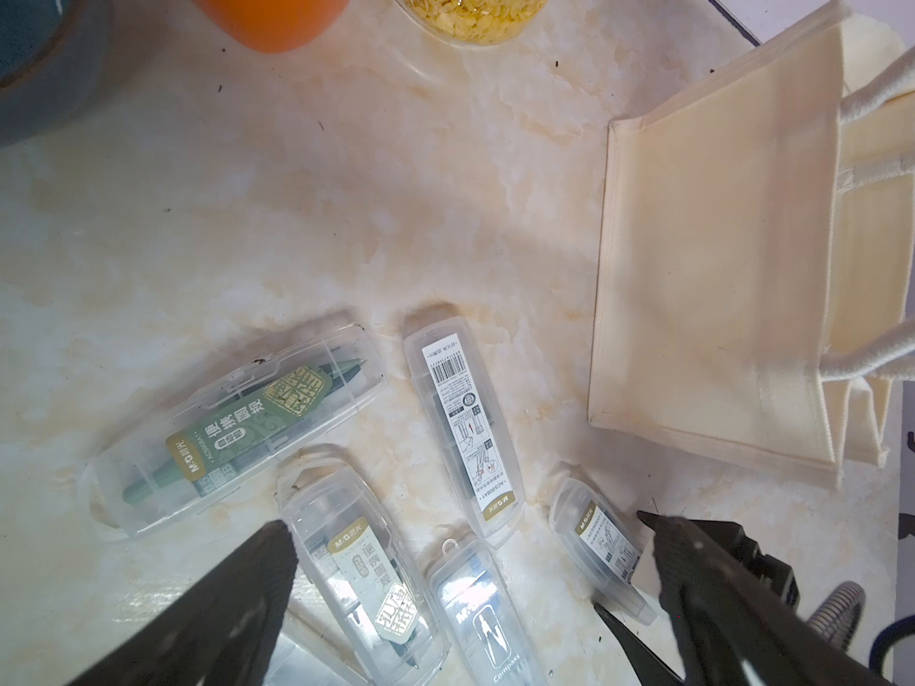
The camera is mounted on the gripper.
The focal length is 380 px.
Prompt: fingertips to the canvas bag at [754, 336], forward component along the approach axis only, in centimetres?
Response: approximately 13.3 cm

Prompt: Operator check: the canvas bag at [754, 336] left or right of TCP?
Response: right

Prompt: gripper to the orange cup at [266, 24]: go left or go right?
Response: left

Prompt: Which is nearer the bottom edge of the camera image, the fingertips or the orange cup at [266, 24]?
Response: the fingertips

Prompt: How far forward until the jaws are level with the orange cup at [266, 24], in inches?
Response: approximately 6.6 in

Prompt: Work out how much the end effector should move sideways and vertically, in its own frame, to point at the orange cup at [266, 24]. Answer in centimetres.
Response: left: 9.9 cm, up: 12.8 cm

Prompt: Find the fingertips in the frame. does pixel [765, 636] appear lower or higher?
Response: lower

